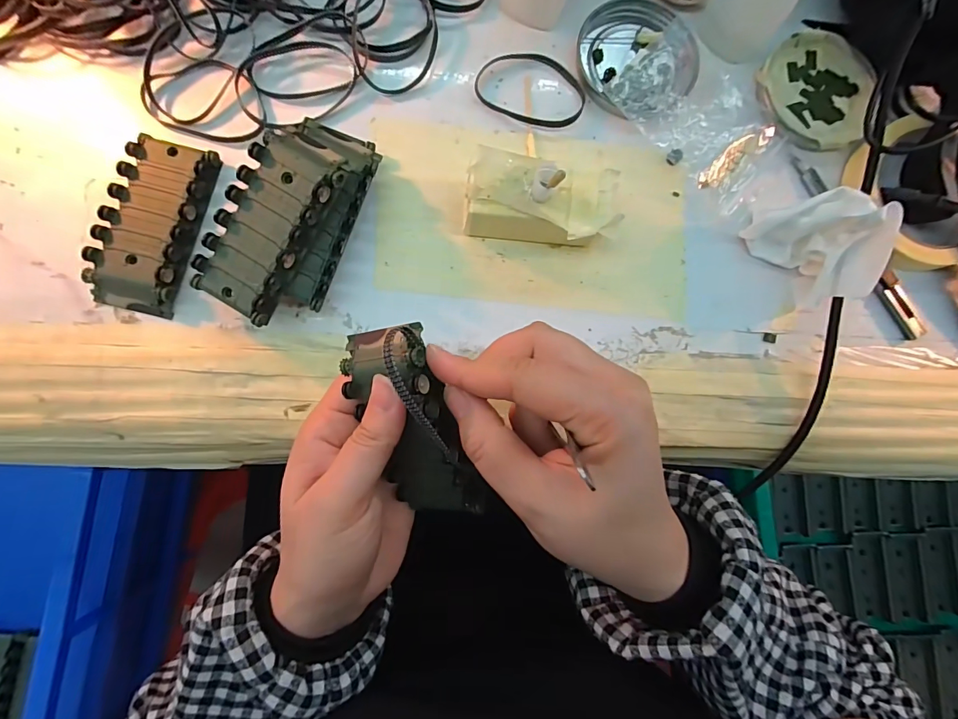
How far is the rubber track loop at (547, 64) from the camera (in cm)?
27.4
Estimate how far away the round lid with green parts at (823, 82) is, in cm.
29.0
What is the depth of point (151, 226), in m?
0.23
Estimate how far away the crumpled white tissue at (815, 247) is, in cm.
25.5
